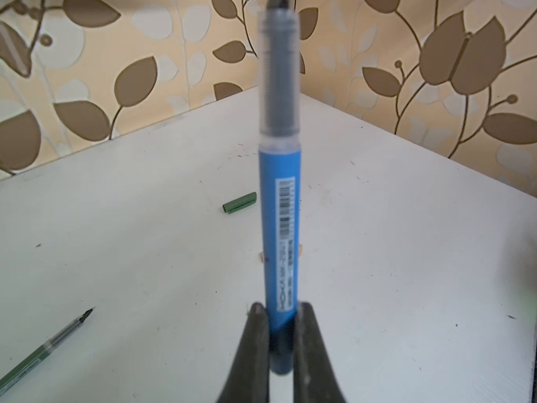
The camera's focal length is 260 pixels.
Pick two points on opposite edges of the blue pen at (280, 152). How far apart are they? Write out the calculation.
Physical size ≈ 1.1 cm
Opposite edges: (259, 153), (300, 152)
Apparent size = sqrt((300 - 259)^2 + (153 - 152)^2) = 41 px
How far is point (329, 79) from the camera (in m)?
0.766
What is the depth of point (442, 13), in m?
0.532
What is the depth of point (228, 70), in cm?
72.4
